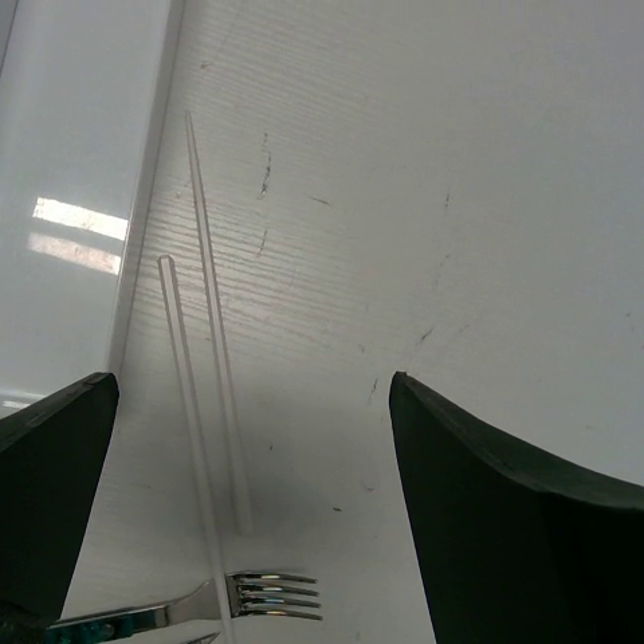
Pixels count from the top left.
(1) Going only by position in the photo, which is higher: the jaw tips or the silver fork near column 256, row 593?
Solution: the jaw tips
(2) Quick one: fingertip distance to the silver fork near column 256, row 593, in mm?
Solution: 189 millimeters
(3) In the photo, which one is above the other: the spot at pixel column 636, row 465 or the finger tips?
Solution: the finger tips
